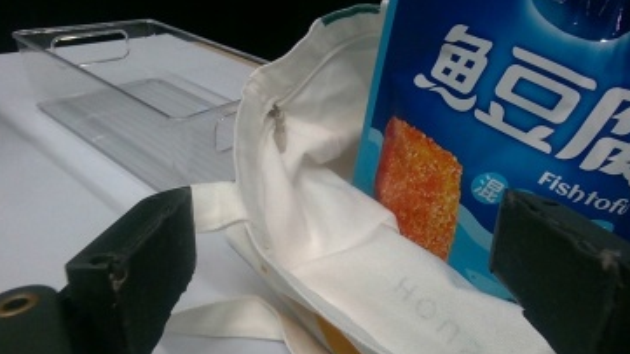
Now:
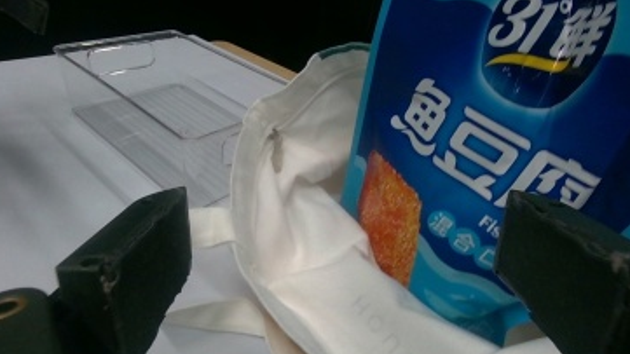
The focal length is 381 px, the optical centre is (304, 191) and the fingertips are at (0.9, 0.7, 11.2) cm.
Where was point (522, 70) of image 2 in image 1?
out of view
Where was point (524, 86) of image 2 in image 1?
[584, 15]
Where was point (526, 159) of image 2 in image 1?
[592, 101]
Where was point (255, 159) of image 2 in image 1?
[257, 136]
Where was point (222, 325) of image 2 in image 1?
[230, 329]
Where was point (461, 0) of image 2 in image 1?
out of view
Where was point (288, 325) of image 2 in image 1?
[329, 313]
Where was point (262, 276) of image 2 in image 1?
[282, 262]
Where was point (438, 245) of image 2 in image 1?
[486, 213]
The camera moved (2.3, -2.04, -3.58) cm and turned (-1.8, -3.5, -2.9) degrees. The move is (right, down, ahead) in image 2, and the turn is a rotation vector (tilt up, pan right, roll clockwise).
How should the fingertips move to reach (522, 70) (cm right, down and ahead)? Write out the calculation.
Same point in image 1: out of view, so can't triangulate
Estimated depth ≈ 17.7 cm
Right of the camera = (x - centre x) × depth / focal length = (522 - 304) × 17.7 / 381 = 10.1 cm
Down from the camera = (y - centre y) × depth / focal length = (70 - 191) × 17.7 / 381 = -5.6 cm
From the fingertips = (right, down, depth) - fingertips = (10.1, -5.6, 17.7) - (0.9, 0.7, 11.2) = (9.2, -6.3, 6.5) cm
Between the fingers? no
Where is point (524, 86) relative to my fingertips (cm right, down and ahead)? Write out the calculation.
Same point in image 1: (584, 15)
Lens distortion: small
Corrected for the turn = (584, 15) rotated by (1.8, 3.5, 2.9) degrees = (636, 7)
Parallax in x = 636 - 524 = 112 px
Pixels from centre = 636 - 304 = 332 px
Depth = (focal length × move right - pixels from centre × move ahead) / parallax = (381 × 2.3 - 332 × (-3.58)) / 112 = (876.3 - (-1188.56)) / 112 = 2064.86 / 112 = 18.4 cm
Right of the camera ≈ 10.7 cm
Down from the camera ≈ -5.2 cm
From the fingertips = (right, down, depth) - fingertips = (10.7, -5.2, 18.4) - (0.9, 0.7, 11.2) = (9.8, -5.9, 7.2) cm
Between the fingers? no
